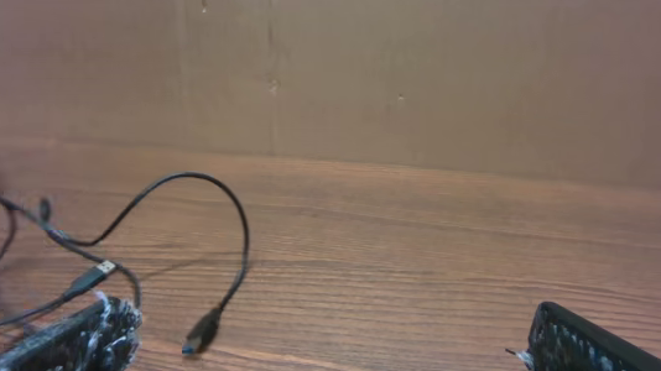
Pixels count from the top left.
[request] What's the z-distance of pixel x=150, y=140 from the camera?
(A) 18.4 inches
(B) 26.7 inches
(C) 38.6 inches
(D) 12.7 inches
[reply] B
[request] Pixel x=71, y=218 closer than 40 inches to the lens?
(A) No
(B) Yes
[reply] B
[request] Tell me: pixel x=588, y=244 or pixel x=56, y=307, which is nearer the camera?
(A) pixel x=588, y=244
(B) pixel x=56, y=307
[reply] B
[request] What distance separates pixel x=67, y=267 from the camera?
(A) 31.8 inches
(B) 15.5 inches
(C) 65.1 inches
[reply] B
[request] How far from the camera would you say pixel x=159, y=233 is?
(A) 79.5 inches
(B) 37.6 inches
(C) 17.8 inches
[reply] C
